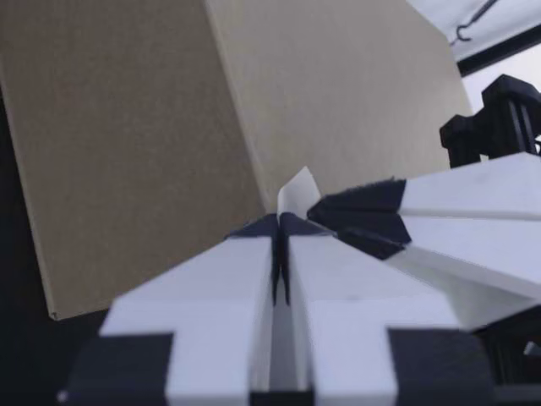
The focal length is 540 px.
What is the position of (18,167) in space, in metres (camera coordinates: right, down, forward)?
(-0.120, -0.015, 0.241)

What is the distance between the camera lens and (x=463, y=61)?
2.171ft

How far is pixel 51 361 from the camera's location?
229 millimetres

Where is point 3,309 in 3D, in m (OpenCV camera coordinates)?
(-0.113, 0.043, 0.215)

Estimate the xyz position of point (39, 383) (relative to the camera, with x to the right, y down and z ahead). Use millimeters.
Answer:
(-102, 76, 222)

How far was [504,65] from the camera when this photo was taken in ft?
2.214

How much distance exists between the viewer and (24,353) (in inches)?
8.61

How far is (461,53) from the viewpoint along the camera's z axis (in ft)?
2.182

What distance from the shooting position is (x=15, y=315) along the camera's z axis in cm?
22.0

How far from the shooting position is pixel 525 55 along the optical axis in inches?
25.94

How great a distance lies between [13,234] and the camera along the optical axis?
22.9cm

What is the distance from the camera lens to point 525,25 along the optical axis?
627mm
